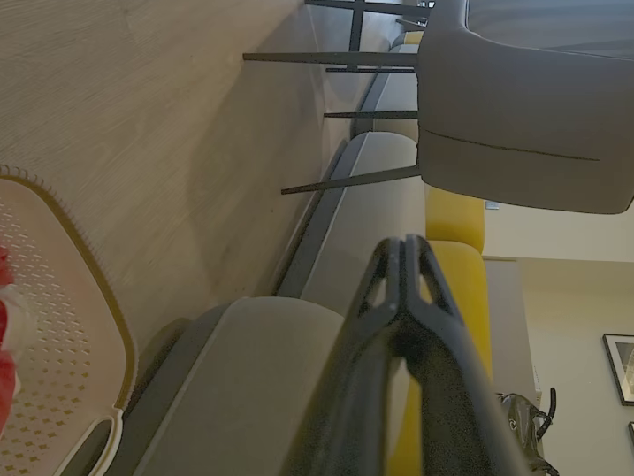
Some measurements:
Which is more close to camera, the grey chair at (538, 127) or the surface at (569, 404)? It's the grey chair at (538, 127).
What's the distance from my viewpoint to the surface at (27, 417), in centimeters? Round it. 51 centimeters or so.
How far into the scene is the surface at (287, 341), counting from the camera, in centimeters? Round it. Maybe 73 centimeters.
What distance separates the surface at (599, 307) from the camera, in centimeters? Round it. I'd estimate 269 centimeters.
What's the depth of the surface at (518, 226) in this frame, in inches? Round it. Around 116 inches.
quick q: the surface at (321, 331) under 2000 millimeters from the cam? Yes
